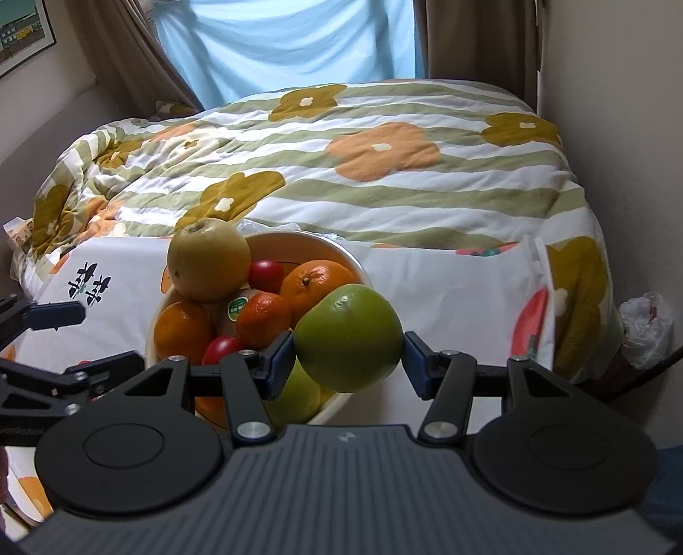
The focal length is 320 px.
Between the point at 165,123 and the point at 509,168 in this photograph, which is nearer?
the point at 509,168

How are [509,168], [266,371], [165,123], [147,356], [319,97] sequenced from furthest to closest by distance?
[165,123] → [319,97] → [509,168] → [147,356] → [266,371]

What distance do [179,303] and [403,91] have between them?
99.9cm

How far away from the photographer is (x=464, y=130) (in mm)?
770

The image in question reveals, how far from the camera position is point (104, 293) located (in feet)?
1.108

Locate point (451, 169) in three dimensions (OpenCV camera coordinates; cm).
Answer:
(23.8, -21.2, 67.1)

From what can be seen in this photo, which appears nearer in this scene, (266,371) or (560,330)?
(266,371)

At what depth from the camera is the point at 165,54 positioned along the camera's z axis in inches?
48.16

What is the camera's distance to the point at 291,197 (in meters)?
0.684

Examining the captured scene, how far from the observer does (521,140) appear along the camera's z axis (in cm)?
67.6

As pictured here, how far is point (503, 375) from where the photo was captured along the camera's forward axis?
0.085m

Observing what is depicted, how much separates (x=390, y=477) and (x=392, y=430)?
0.014 m

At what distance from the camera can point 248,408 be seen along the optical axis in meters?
0.067

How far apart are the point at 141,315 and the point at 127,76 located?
5.828ft

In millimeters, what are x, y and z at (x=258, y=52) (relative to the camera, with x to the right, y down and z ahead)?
(-427, -1038, 1276)

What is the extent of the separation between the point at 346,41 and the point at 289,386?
150.1cm

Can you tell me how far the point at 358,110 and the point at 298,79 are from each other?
67.5 cm

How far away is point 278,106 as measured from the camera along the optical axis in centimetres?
108.0

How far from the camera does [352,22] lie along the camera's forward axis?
1.129 metres

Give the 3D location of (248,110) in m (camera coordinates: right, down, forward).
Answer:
(-0.387, -0.607, 1.121)

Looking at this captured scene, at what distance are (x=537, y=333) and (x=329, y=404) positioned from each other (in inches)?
5.90

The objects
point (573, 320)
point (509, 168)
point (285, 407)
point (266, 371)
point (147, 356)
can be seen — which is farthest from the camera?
point (509, 168)

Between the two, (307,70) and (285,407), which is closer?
(285,407)
